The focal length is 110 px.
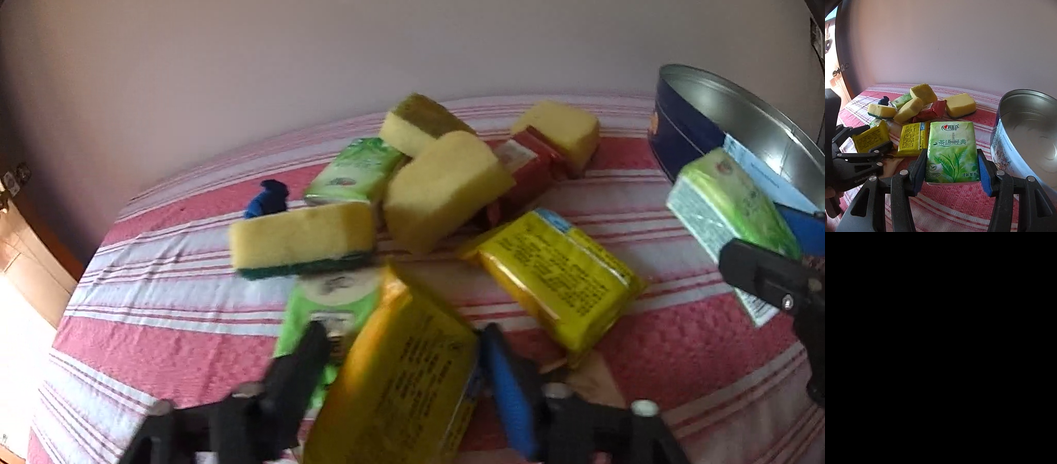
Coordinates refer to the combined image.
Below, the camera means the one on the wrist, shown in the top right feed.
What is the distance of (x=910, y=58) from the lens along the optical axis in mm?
462

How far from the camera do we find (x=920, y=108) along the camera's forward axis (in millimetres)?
238

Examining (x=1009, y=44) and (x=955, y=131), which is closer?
(x=955, y=131)

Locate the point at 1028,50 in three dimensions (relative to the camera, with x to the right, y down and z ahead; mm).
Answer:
(277, -223, 226)

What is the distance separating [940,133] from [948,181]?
5.1cm

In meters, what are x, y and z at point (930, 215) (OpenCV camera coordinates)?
(-0.019, 0.136, 0.106)

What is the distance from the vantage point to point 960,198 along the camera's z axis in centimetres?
12.4

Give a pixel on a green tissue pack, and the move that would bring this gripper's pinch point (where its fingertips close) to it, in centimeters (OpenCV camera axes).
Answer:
(952, 152), offset (-0.3, -0.8, -2.3)

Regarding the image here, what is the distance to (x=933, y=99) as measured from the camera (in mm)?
277

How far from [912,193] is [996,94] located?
387 millimetres

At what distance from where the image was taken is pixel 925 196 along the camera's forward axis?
0.429 ft

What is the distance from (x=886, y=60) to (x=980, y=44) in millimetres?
519

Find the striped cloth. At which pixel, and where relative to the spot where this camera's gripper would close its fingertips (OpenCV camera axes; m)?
(967, 205), offset (0.021, 0.081, -0.013)

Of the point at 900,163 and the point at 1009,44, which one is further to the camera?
the point at 1009,44

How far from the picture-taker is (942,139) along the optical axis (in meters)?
0.11

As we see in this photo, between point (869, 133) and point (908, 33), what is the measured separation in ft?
1.50

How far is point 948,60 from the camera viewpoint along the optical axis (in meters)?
0.40

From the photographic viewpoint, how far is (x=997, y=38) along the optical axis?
26.1 cm
